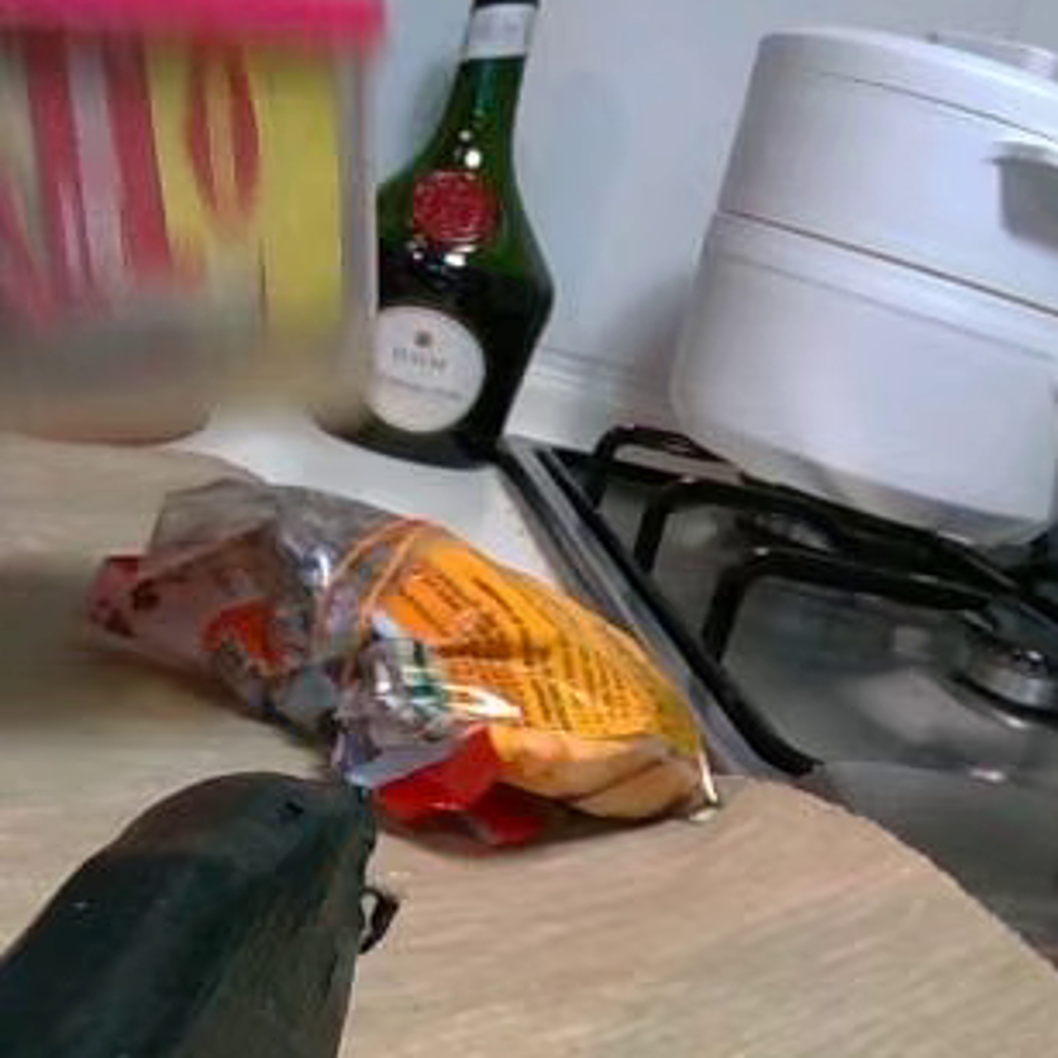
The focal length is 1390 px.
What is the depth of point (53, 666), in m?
0.30
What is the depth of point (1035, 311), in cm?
54.1
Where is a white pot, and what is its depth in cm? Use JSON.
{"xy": [939, 156], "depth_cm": 51.8}
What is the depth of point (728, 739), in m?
0.37
